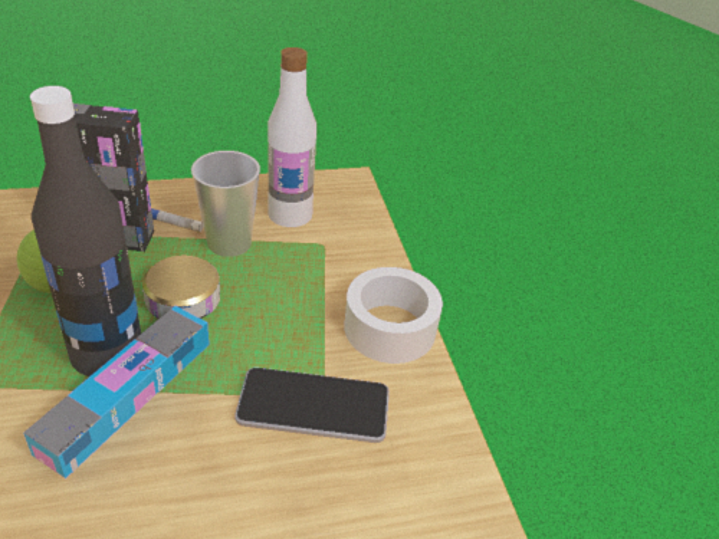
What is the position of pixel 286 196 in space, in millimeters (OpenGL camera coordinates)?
(-93, 94, -918)

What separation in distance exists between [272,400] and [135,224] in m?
0.29

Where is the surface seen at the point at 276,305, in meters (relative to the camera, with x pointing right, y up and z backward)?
(-0.097, -0.042, -0.838)

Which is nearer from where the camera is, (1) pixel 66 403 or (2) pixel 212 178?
(1) pixel 66 403

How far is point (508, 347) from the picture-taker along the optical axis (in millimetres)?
1894

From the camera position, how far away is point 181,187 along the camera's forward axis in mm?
999

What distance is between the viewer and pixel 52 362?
2.450 ft

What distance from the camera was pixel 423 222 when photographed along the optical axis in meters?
2.27

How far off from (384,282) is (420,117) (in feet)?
6.75

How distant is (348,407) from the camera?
2.378ft

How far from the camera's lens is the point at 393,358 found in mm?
780

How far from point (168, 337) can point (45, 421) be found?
0.470 feet

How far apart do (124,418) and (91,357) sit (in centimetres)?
7.4

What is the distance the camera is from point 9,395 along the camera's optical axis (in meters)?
0.71

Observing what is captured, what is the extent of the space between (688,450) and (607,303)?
0.49 meters

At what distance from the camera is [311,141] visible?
2.887ft

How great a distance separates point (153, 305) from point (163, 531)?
10.22 inches

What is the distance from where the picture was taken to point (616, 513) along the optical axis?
1.55 m

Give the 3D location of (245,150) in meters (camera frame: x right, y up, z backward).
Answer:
(-0.401, 0.419, -2.507)
